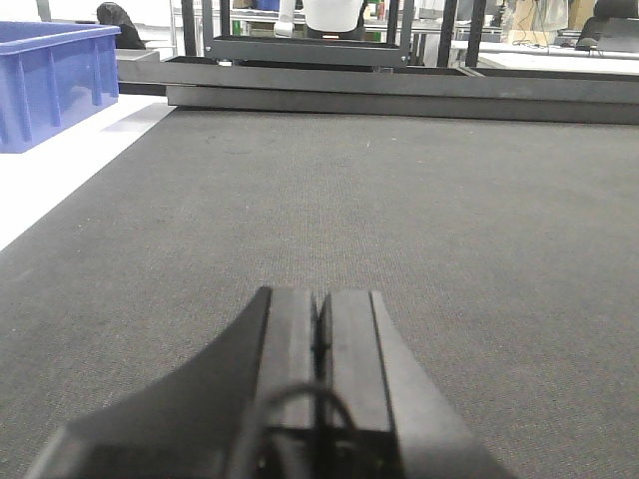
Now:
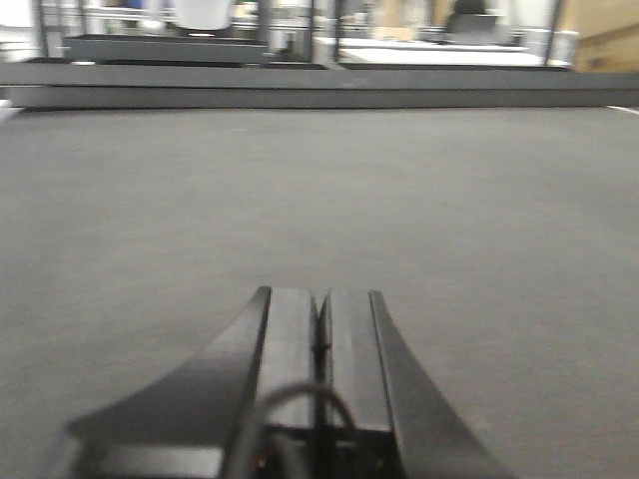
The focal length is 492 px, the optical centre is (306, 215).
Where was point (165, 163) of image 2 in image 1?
[176, 171]
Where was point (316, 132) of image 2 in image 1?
[335, 138]
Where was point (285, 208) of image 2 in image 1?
[302, 224]
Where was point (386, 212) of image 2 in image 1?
[413, 230]
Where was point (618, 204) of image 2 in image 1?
out of view
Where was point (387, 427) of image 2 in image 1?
on the gripper
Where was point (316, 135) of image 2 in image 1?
[335, 141]
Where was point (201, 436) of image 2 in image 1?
on the gripper
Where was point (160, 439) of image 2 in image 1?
on the gripper
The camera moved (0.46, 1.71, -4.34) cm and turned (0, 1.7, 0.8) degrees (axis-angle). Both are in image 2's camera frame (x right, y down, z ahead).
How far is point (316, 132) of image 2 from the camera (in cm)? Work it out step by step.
Match in image 1: (335, 138)
Lens distortion: small
Without the rotation = (335, 138) rotated by (0, -1.7, -0.8) degrees = (319, 138)
Shift in y = 138 - 132 = 6 px, too small to triangulate
Depth by eye: about 85.4 cm
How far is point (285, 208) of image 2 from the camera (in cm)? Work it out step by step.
Match in image 1: (302, 224)
Lens distortion: small
Without the rotation = (302, 224) rotated by (0, -1.7, -0.8) degrees = (288, 224)
Shift in y = 224 - 208 = 16 px
Pixels from centre = 224 - 215 = 9 px
Depth = (focal length * move down - pixels from centre * move ahead) / shift = (492 * 1.71 - 9 * (-4.34)) / 16 = (841.32 - (-39.06)) / 16 = 880.38 / 16 = 55.0 cm
